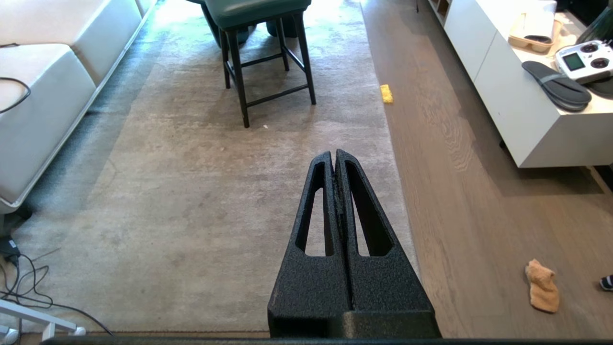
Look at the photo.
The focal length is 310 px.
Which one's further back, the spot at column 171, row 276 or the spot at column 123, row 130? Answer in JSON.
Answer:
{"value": "spot at column 123, row 130"}
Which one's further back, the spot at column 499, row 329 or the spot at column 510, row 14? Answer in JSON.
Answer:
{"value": "spot at column 510, row 14"}
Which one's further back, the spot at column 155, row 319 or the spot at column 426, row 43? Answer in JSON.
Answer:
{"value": "spot at column 426, row 43"}
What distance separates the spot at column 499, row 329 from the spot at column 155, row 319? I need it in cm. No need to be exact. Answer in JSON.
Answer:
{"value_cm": 119}
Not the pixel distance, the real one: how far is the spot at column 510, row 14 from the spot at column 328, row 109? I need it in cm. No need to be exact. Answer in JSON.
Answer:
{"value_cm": 98}
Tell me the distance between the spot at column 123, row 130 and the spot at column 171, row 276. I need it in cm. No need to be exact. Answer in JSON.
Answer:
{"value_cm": 94}
